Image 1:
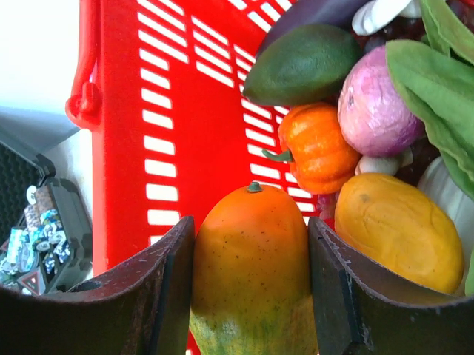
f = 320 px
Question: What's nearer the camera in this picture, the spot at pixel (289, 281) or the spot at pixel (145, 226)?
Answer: the spot at pixel (289, 281)

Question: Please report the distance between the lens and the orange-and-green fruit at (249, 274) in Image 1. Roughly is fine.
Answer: 11 cm

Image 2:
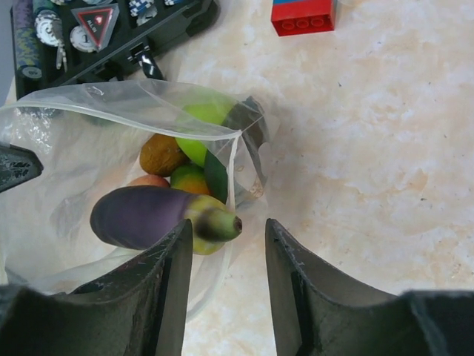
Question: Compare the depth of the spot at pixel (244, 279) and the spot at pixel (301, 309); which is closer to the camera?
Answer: the spot at pixel (301, 309)

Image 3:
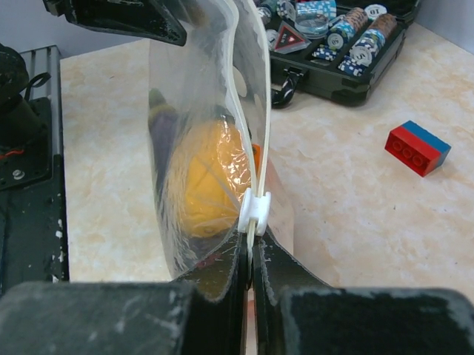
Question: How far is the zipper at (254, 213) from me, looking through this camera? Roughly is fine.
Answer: 12 cm

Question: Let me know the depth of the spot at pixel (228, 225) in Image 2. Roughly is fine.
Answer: 15 cm

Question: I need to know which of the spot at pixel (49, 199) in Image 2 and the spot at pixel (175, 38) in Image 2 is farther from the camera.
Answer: the spot at pixel (175, 38) in Image 2

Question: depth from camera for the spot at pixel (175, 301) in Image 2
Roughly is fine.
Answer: 10 cm

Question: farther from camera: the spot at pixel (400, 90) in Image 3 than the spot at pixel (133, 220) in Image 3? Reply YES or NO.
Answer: YES

